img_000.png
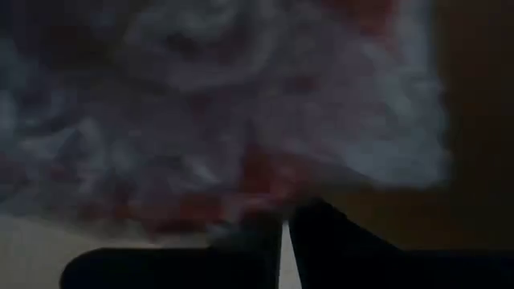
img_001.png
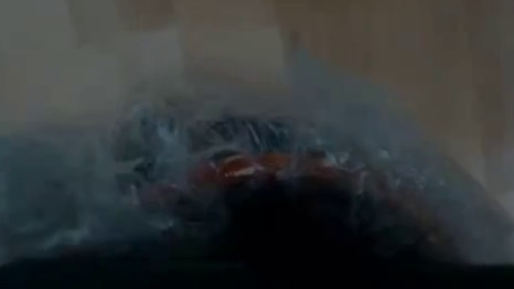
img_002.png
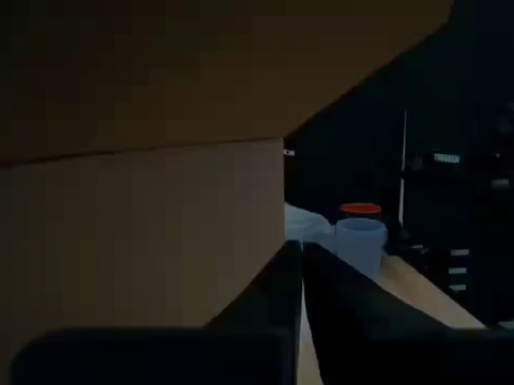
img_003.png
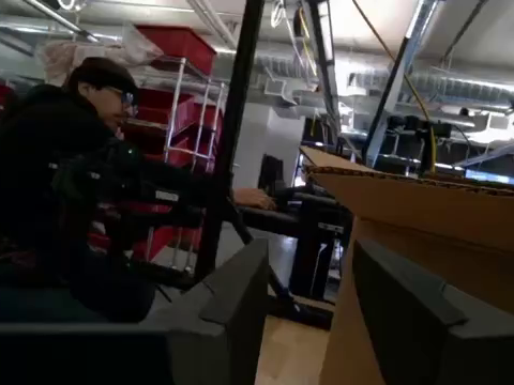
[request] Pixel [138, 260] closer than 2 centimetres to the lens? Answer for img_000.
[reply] no
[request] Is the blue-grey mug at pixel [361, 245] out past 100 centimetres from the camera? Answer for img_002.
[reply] no
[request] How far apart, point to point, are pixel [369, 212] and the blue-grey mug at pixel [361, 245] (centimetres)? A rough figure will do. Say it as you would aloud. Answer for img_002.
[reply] eleven centimetres
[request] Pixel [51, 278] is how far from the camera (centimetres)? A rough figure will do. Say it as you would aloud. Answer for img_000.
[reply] fourteen centimetres
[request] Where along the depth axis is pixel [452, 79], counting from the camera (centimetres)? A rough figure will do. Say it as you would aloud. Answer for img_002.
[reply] one hundred thirty-four centimetres
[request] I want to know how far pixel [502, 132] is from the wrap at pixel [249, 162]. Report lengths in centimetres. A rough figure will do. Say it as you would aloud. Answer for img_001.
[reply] twelve centimetres
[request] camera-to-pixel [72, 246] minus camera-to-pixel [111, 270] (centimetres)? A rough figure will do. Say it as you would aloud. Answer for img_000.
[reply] eleven centimetres
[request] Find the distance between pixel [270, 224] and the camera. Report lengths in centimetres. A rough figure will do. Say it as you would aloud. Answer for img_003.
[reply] one hundred seventeen centimetres
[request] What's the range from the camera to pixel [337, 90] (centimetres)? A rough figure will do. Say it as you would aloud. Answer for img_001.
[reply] sixteen centimetres
